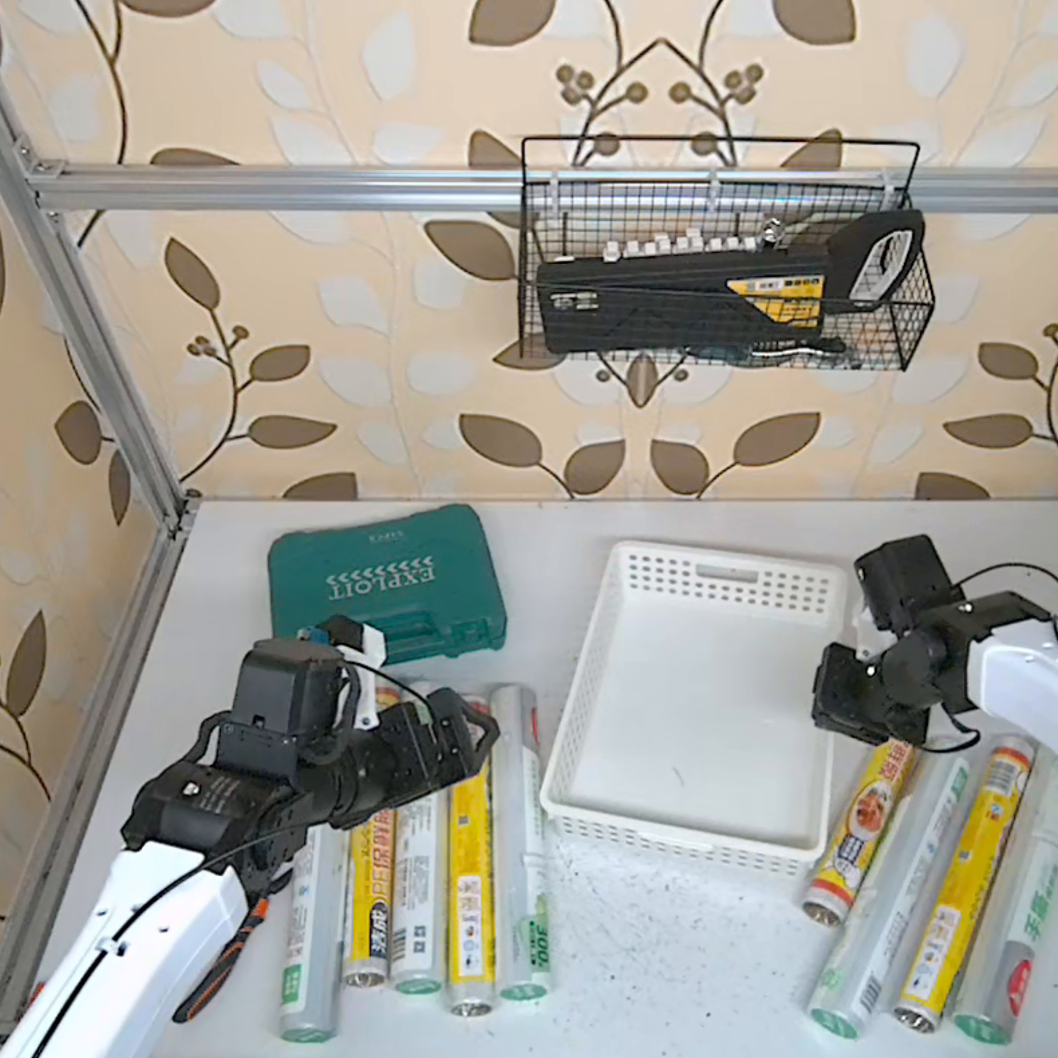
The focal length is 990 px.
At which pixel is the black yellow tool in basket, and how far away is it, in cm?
(786, 284), 82.1 cm
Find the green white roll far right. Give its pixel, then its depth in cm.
(1019, 897), 86.9 cm
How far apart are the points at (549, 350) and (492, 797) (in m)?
0.42
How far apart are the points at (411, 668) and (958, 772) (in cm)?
56.4
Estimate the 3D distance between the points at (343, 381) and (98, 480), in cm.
30.8
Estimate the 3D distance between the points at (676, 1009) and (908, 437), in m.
0.71
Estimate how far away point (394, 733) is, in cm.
69.3
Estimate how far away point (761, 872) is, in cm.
89.8
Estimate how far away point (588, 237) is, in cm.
95.7
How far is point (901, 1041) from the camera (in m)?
0.83
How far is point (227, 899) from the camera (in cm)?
51.3
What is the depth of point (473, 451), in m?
1.21
